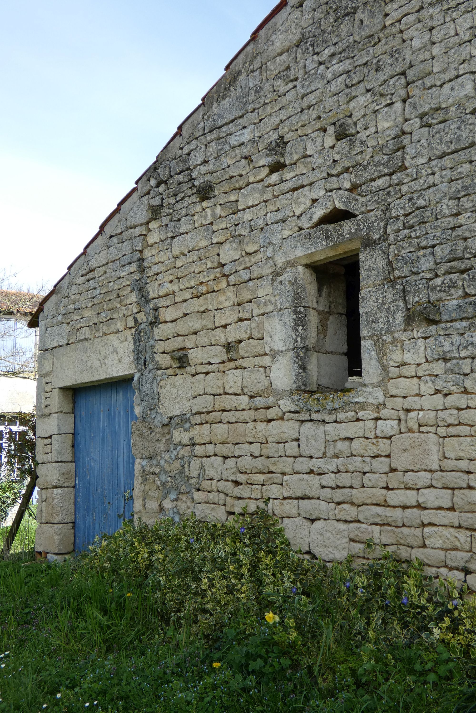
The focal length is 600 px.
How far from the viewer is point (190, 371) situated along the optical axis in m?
4.97

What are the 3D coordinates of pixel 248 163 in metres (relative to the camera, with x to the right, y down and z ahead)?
(0.08, -1.48, 4.58)

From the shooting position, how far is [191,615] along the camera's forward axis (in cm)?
390

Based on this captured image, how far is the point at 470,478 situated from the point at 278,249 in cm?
204

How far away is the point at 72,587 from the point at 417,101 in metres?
4.19

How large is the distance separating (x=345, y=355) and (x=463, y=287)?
1312 mm

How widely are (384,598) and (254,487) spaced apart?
1.32 m

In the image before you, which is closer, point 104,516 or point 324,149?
point 324,149

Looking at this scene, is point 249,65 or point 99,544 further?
point 99,544

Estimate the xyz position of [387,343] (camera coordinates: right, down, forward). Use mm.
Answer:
(904, -78, 3617)

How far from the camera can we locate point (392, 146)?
12.0ft

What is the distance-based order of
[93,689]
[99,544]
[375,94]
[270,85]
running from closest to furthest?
1. [93,689]
2. [375,94]
3. [270,85]
4. [99,544]

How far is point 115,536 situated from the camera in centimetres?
513

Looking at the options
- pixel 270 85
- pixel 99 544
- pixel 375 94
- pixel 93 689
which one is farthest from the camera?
pixel 99 544

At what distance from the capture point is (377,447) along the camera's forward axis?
360cm

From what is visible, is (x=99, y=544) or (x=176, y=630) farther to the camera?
(x=99, y=544)

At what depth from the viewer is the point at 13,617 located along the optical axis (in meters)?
4.43

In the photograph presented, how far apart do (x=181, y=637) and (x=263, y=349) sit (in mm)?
1977

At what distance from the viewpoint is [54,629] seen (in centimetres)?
409

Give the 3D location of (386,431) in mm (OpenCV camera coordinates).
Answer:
(886, 447, 3568)

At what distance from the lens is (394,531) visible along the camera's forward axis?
3482 mm

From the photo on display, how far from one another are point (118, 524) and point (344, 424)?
2870 millimetres

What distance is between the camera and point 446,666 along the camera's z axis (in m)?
2.78
